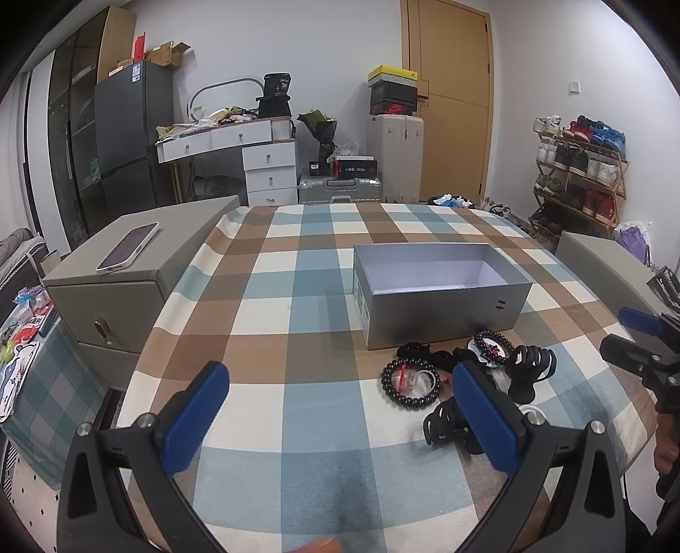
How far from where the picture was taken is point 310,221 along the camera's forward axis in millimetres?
531

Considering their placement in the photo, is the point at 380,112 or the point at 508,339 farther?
the point at 380,112

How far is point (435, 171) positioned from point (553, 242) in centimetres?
120.7

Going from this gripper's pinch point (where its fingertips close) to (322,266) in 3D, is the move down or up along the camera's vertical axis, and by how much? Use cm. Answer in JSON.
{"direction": "up", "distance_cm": 6.9}

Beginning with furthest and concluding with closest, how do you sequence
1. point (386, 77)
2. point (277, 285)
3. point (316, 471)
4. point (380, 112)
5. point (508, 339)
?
point (380, 112) → point (386, 77) → point (277, 285) → point (508, 339) → point (316, 471)

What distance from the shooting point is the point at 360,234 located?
1.562 feet

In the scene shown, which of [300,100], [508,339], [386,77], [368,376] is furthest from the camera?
[300,100]

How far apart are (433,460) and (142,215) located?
77.2cm

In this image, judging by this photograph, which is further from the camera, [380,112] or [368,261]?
[380,112]

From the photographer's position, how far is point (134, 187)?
1.322m

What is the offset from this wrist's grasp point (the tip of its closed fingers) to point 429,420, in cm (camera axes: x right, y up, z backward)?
(6.3, -5.7, -3.0)

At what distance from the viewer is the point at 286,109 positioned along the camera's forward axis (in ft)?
4.482

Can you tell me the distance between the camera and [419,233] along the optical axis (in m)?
0.484

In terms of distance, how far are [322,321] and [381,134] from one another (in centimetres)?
156.5

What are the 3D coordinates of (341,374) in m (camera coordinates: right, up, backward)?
(0.001, -0.073, -0.221)

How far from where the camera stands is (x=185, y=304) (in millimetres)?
292

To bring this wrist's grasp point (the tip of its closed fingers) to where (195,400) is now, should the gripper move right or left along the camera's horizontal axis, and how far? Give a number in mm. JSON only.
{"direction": "left", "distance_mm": 50}

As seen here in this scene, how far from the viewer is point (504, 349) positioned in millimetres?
231

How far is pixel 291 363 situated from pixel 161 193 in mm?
1909

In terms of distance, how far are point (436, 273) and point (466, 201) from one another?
1.145 m

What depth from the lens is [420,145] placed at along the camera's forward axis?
4.778ft

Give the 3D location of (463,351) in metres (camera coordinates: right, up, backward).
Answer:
(0.109, -0.054, -0.209)

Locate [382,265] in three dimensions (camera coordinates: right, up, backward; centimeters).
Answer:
(4.9, 3.0, -30.3)

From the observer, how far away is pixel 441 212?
60.7cm

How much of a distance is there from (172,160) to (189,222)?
147.5 centimetres

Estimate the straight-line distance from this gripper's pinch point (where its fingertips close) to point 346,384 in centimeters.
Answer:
9.3

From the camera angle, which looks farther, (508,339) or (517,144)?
(517,144)
